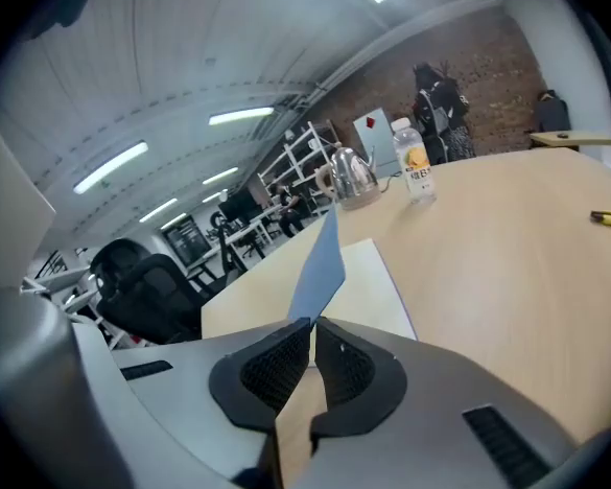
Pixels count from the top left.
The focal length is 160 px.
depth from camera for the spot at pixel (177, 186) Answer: Around 377 cm.
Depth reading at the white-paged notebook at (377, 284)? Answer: It's about 19 cm away.
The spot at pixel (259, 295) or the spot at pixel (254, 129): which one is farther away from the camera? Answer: It would be the spot at pixel (254, 129).
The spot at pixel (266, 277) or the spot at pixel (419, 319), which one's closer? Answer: The spot at pixel (419, 319) is the nearer one.
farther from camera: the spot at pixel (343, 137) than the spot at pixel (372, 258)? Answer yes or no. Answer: yes
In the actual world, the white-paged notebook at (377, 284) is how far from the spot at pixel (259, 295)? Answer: The distance is about 24 cm.
